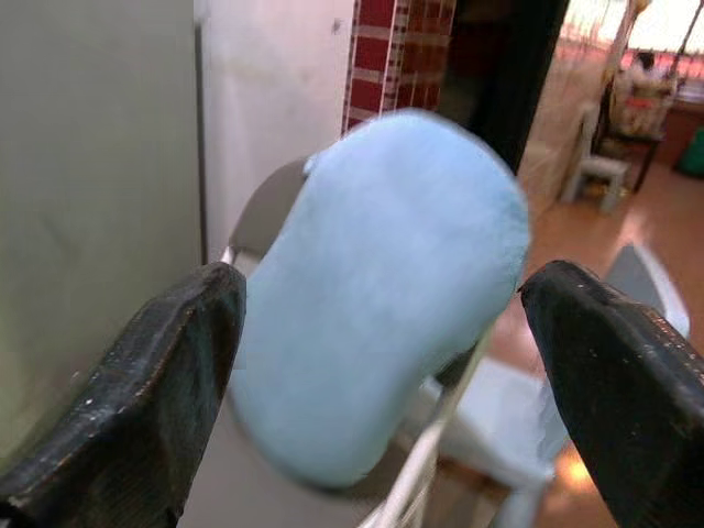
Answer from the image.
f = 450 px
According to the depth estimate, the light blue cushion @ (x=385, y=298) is 470 millimeters from the camera.
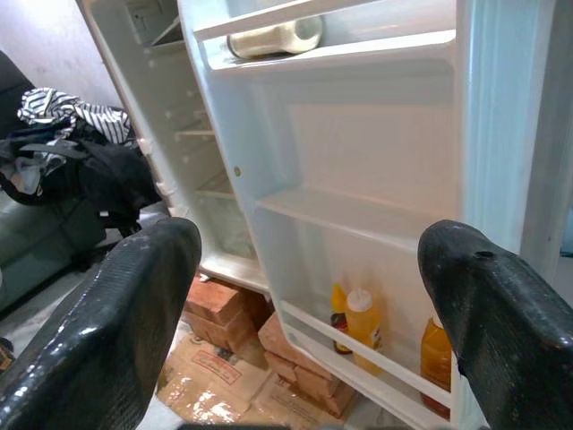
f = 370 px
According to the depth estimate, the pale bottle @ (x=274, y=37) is 373 millimeters from the camera.
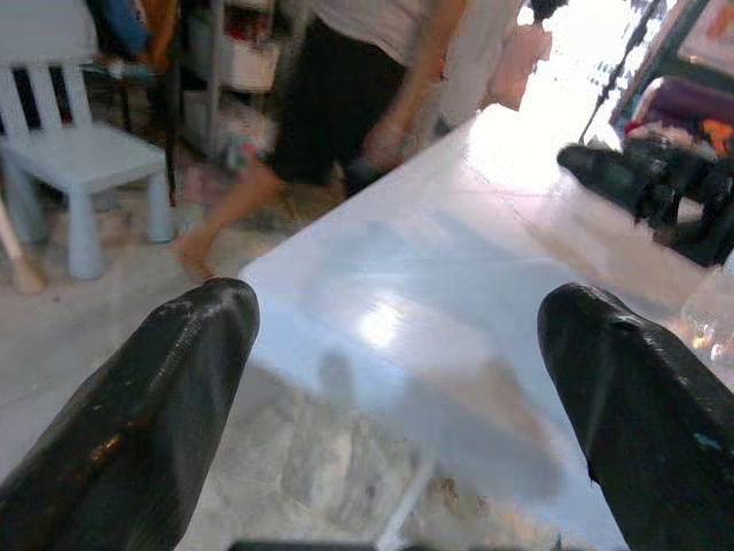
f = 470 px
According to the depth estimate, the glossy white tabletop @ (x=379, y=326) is 236 millimeters from the camera.
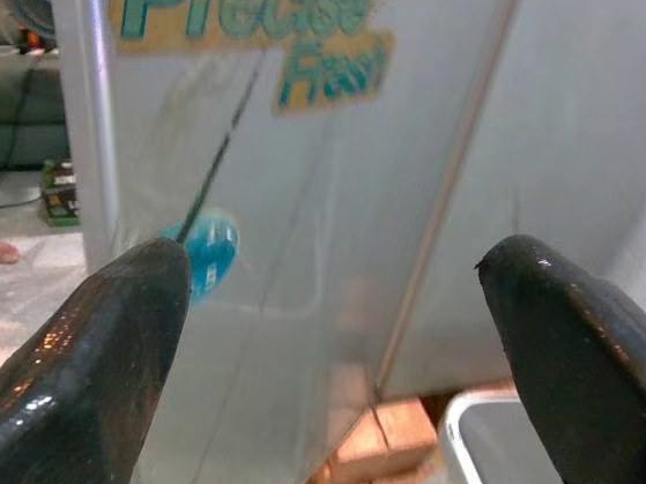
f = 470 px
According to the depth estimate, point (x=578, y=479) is 74 millimeters from the camera.
